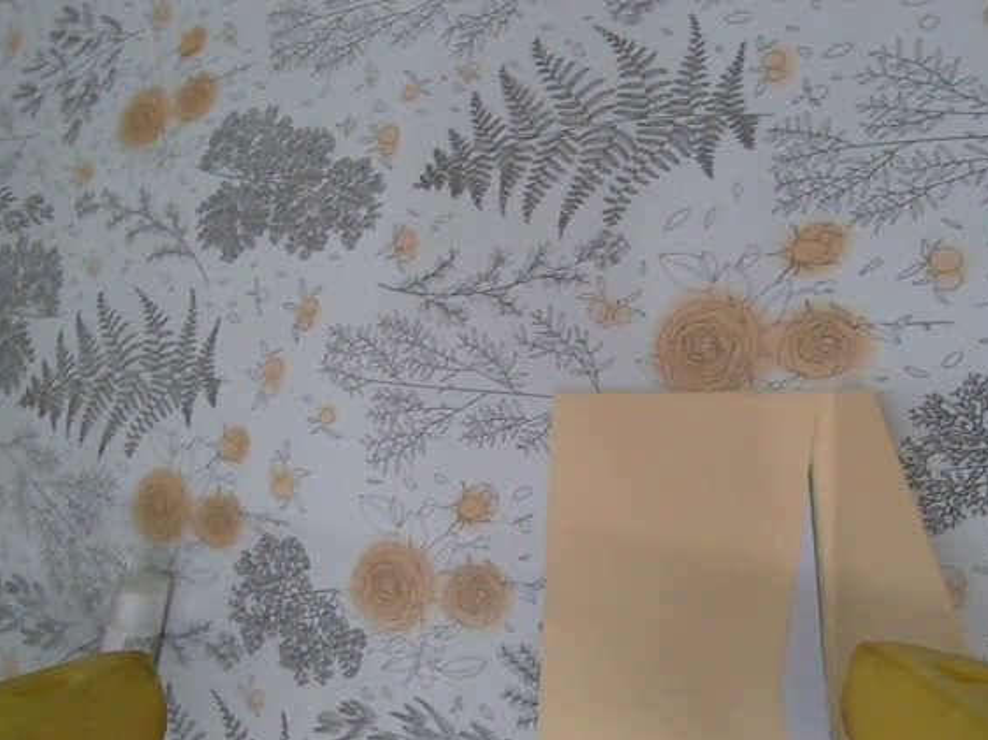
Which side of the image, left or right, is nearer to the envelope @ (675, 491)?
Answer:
right
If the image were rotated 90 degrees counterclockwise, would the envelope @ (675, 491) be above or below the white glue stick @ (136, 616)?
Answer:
above
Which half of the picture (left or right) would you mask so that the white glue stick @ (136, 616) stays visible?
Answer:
right
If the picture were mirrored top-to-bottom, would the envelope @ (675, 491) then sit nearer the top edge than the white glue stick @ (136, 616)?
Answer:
no
